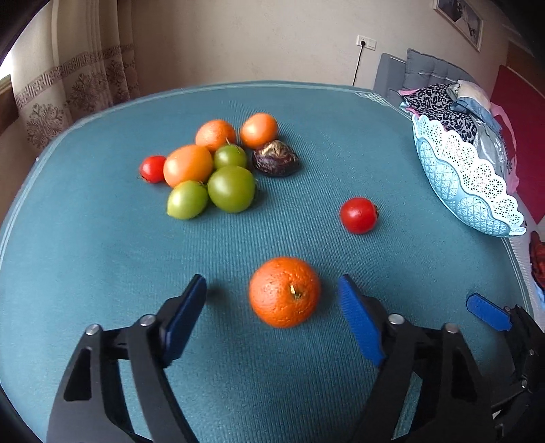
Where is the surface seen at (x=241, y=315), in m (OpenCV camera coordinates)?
(-0.017, 0.052, 0.111)

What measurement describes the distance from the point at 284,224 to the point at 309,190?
0.044 metres

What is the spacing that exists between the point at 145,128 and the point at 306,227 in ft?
0.810

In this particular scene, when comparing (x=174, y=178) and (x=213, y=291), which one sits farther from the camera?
(x=174, y=178)

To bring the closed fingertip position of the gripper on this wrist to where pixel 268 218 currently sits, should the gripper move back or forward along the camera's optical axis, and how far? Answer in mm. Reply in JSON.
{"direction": "forward", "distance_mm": 24}

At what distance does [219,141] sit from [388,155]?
0.204m

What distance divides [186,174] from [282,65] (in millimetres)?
1371

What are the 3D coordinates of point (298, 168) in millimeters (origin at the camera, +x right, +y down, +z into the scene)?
(26, -51, 192)

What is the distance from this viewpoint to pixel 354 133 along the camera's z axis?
0.833 ft

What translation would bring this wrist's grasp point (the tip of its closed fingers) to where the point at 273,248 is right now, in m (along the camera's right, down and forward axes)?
(0.002, -0.018, 0.008)

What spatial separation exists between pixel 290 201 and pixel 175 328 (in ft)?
0.409

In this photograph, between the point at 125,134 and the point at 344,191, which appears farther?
the point at 125,134

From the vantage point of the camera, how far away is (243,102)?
0.949 feet

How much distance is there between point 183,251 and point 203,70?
4.398 feet

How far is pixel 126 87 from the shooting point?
654mm

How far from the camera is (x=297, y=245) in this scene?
142mm

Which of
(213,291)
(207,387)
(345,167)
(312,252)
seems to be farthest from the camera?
(345,167)

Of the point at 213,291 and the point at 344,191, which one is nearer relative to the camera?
the point at 213,291

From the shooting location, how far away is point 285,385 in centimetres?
8.7

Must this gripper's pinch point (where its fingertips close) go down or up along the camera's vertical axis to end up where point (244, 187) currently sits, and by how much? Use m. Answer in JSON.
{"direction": "up", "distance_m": 0.059}

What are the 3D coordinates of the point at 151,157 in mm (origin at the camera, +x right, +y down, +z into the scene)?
(-105, -58, 156)

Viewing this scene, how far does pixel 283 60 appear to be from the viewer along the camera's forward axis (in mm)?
1057

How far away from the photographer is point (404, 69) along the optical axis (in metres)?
1.034

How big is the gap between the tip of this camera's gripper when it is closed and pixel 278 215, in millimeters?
49

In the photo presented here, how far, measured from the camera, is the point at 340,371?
0.303 ft

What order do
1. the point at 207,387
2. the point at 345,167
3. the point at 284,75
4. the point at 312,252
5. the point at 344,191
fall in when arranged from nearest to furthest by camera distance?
the point at 207,387
the point at 312,252
the point at 344,191
the point at 345,167
the point at 284,75

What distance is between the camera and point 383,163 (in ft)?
0.712
